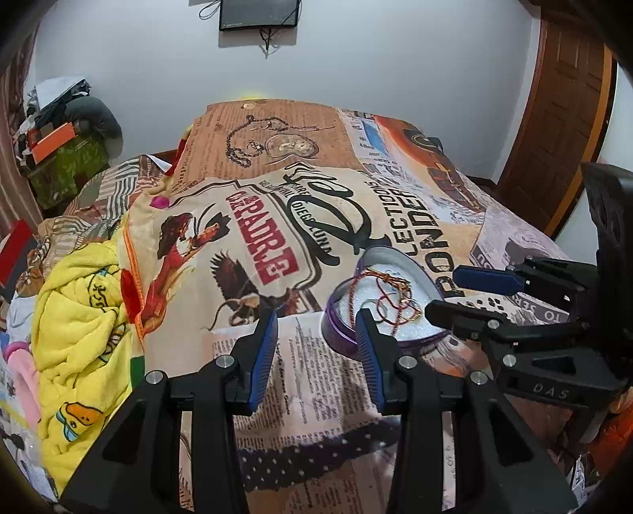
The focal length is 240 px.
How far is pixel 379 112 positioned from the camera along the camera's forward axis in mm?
1315

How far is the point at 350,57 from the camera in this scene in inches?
40.47

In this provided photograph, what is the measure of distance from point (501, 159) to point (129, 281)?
2.546 meters

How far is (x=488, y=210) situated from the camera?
44.0cm

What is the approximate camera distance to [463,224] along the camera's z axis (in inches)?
11.99

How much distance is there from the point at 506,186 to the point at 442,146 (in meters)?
0.779

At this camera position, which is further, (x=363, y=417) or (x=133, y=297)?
(x=133, y=297)

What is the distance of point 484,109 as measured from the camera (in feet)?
4.255

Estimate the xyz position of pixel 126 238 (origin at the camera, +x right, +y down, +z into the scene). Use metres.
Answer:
(-0.315, -0.028, 0.309)

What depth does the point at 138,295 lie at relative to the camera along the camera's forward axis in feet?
0.924

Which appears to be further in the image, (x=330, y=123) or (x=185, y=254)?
(x=330, y=123)

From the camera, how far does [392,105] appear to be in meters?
1.280

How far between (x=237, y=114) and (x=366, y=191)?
46.6 cm

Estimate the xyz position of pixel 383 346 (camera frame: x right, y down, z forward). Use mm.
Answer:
(26, 36, 88)

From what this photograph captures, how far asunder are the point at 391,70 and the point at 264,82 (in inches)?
29.70

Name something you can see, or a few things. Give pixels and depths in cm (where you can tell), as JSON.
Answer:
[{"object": "wooden door", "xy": [554, 118]}, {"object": "yellow blanket", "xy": [79, 328]}, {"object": "tin", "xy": [336, 328], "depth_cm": 16.8}]

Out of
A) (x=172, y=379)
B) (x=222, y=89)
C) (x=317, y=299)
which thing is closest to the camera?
(x=172, y=379)

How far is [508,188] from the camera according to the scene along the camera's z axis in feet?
5.269
